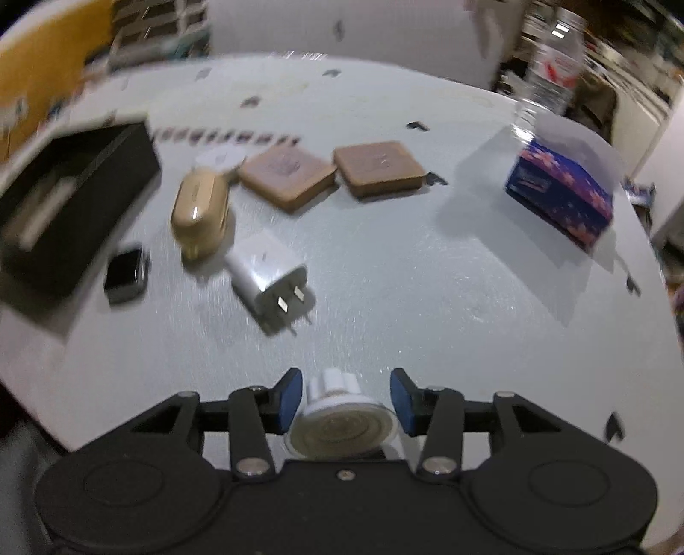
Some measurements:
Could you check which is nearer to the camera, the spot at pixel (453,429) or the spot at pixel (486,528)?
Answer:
The spot at pixel (486,528)
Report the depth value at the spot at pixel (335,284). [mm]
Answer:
226mm
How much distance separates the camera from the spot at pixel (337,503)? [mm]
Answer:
46mm
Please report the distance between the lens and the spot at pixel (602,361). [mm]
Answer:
202mm
